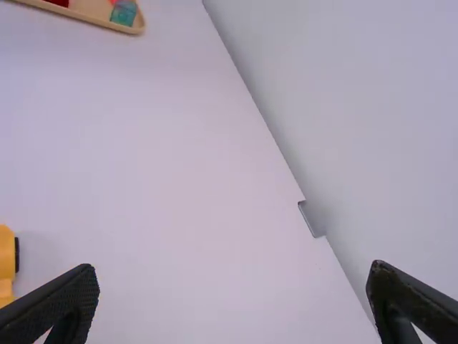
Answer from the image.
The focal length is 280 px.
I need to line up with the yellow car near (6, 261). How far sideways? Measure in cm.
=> 15.3 left
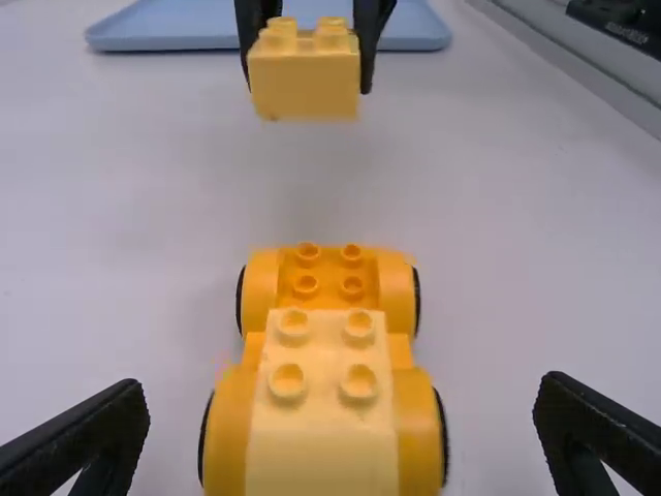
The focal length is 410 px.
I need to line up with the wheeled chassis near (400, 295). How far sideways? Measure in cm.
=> 1.9 right
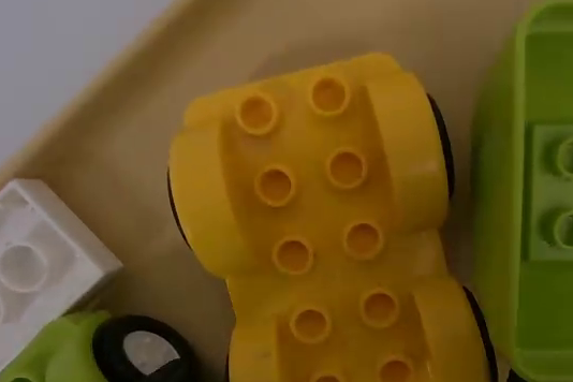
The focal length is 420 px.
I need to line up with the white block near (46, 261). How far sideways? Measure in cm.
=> 7.8 left
